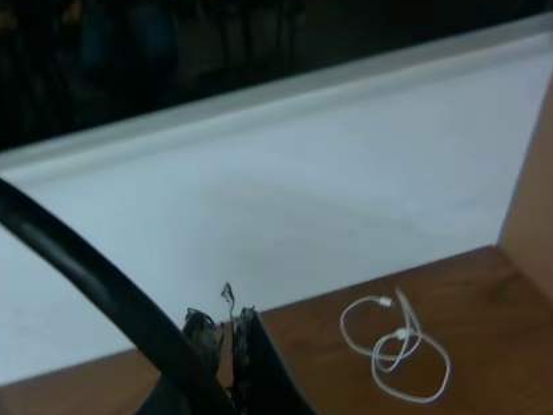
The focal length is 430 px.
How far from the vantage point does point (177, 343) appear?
0.06m

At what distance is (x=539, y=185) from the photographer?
0.69m

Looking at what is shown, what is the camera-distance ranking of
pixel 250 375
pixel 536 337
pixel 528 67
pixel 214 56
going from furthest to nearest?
pixel 536 337 > pixel 528 67 > pixel 214 56 > pixel 250 375

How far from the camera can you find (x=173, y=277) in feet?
2.02

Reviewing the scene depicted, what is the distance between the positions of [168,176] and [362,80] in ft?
0.85

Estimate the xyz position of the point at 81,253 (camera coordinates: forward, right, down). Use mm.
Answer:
(58, -28, 7)

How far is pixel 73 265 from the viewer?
0.06m

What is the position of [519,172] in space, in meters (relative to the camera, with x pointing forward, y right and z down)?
(0.715, 0.368, -0.055)

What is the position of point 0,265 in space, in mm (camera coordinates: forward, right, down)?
(507, -352, 75)

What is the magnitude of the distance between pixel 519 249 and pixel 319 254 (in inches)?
13.50

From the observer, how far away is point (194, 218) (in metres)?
0.56

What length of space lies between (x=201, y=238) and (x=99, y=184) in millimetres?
163

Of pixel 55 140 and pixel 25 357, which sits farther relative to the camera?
pixel 25 357

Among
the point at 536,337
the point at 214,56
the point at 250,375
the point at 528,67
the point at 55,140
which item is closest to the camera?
the point at 250,375

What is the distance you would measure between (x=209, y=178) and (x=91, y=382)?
1.301 feet

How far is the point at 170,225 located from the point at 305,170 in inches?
7.49

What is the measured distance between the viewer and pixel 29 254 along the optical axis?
0.51 metres

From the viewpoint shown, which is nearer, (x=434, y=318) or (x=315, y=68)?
(x=315, y=68)

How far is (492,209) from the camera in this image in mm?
754

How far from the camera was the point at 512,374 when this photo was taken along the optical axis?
64.9 centimetres

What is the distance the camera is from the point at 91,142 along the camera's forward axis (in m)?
0.47

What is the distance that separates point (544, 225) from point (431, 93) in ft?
0.99

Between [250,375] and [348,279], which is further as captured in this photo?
[348,279]
